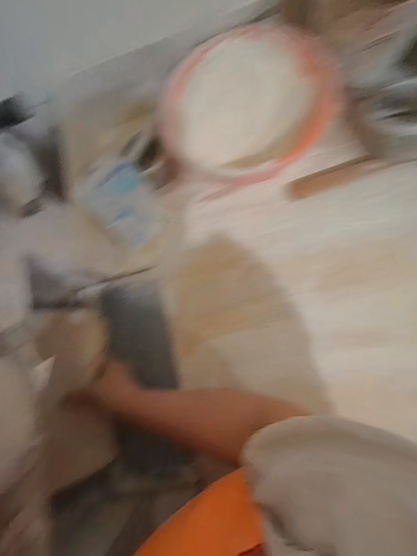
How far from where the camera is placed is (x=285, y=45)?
0.450 meters

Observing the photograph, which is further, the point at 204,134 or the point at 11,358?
the point at 204,134

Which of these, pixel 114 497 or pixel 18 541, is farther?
pixel 114 497

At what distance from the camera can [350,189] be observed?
0.461 m

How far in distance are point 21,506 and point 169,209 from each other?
442mm

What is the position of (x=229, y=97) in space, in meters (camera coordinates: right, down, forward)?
(0.038, -0.328, 0.480)

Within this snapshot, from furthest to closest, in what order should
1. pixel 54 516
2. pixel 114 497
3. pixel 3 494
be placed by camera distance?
pixel 114 497
pixel 54 516
pixel 3 494

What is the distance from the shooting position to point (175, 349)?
474mm

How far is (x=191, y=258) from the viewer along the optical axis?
0.507 m

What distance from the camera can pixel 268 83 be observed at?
18.26 inches

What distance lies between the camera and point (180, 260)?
0.508 m

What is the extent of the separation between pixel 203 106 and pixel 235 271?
30.8 centimetres

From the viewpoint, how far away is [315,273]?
0.467m

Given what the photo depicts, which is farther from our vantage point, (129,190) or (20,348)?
(129,190)

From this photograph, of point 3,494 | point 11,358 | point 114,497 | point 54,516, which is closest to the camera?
point 3,494

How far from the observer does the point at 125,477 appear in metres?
0.457

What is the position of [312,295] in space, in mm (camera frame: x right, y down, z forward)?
(184, 31, 466)

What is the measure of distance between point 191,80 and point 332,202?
33.5 centimetres

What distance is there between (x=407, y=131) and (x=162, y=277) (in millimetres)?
472

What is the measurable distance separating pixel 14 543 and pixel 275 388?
0.356 m

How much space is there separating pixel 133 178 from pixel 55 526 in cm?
55.5

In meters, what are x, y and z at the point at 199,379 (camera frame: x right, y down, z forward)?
(-0.015, 0.177, 0.462)

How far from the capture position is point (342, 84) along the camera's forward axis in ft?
1.340
